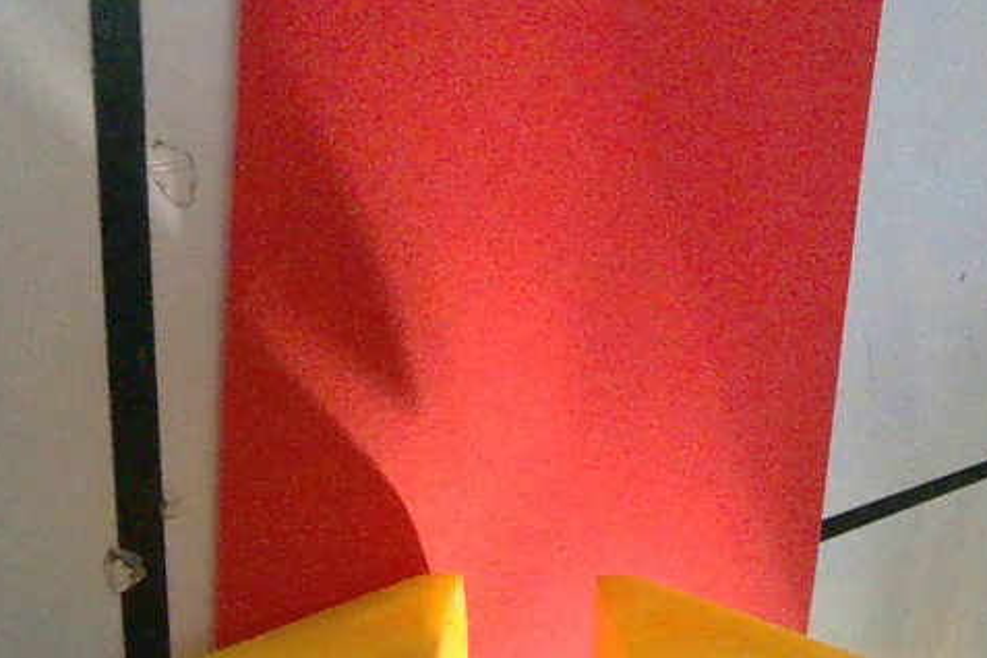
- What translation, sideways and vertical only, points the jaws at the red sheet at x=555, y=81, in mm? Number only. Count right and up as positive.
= (+3, +55)
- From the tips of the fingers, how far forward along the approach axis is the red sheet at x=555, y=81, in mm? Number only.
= 27
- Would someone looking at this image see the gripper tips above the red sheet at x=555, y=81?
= no
